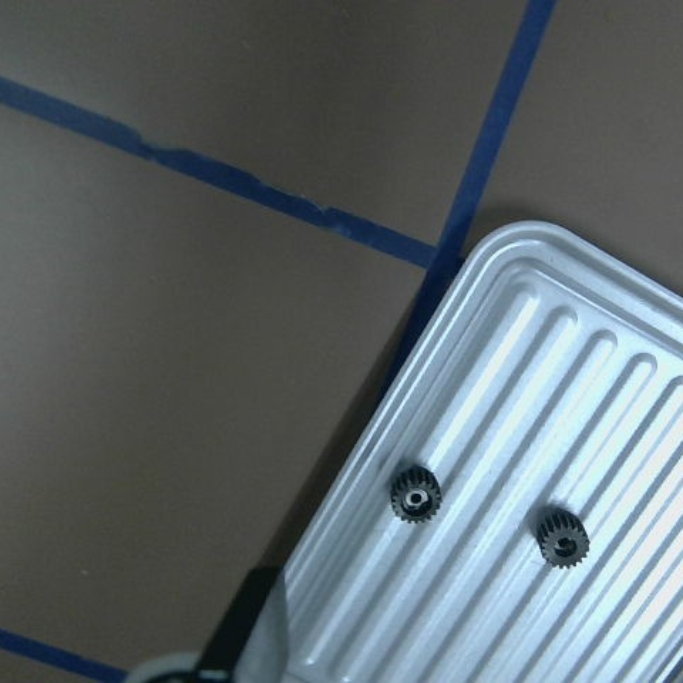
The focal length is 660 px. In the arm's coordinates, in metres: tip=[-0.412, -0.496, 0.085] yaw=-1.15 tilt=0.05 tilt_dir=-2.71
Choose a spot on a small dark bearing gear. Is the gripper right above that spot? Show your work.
Small dark bearing gear: at (413, 490)
Spot straight below the gripper: (463, 436)
Offset right in the picture ≈ -0.021 m
Offset up in the picture ≈ -0.021 m
Picture right, in the arm's axes = (cos(yaw), sin(yaw)) = (cos(-1.15), sin(-1.15)) = (0.408, -0.913)
Picture up, in the arm's axes = (-sin(yaw), cos(yaw)) = (0.913, 0.408)
Move = offset right × picture right + offset up × picture up = -0.021 × (0.408, -0.913) + (-0.021) × (0.913, 0.408) = (-0.028, 0.011) m
Target = tip + move = (-0.412, -0.496) + (-0.028, 0.011) = (-0.440, -0.485) m
Length of the move = √((-0.028)² + 0.011²) = 0.030 m
Lined up (within 0.02 m)? 0.030 ≥ 0.02, so no
